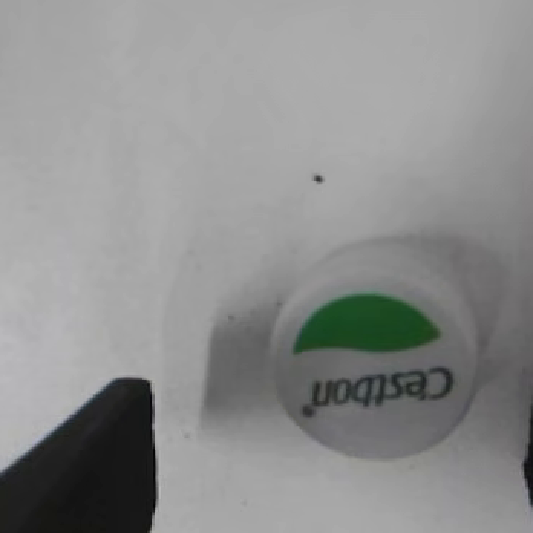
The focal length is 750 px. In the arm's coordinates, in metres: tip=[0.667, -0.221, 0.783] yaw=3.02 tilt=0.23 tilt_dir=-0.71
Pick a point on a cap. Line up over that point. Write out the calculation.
Cap: at (377, 346)
Going straight down, the gripper lands at: (347, 432)
Offset right in the image ≈ 0.006 m
Offset up in the image ≈ 0.018 m
Image right, in the arm's axes = (cos(yaw), sin(yaw)) = (cos(3.02), sin(3.02)) = (-0.993, 0.121)
Image up, in the arm's axes = (-sin(yaw), cos(yaw)) = (-0.121, -0.993)
Move = offset right · image right + offset up · image up = 0.006 · (-0.993, 0.121) + 0.018 · (-0.121, -0.993) = (-0.008, -0.017) m
New position = tip + move = (0.667, -0.221) + (-0.008, -0.017) = (0.659, -0.238) m
Distance to move = √((-0.008)² + (-0.017)²) = 0.019 m
Lined up already (within 0.02 m)? 0.019 < 0.02, so yes
